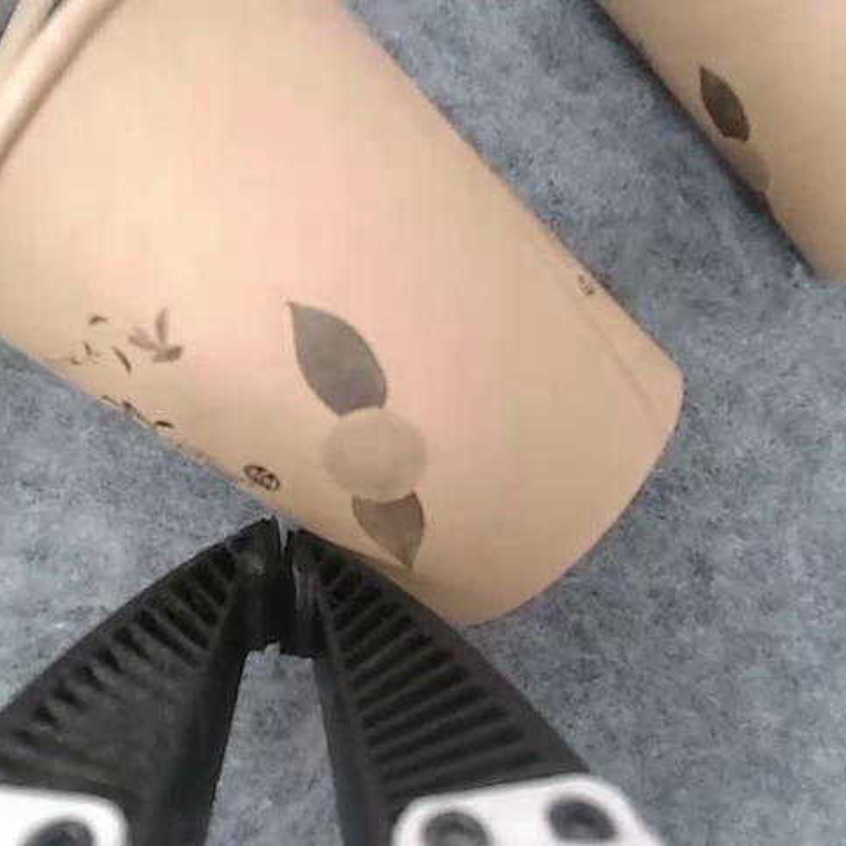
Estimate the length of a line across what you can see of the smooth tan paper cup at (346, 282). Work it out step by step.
Real size ≈ 9.8 cm
Endpoints: (8, 85), (653, 462)
Apparent size = √((653 − 8)² + (462 − 85)²) = 747 px
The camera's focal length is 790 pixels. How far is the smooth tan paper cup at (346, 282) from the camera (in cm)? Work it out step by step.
Distance from the camera = focal length × real size / apparent size = 790 × 9.8 / 747 = 10.4 cm
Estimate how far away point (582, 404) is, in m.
0.114
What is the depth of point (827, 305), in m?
0.172
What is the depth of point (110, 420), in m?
0.148
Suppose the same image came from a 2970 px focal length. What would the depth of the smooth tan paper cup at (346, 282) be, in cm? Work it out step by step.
Distance from the camera = focal length × real size / apparent size = 2970 × 9.8 / 747 = 39.0 cm
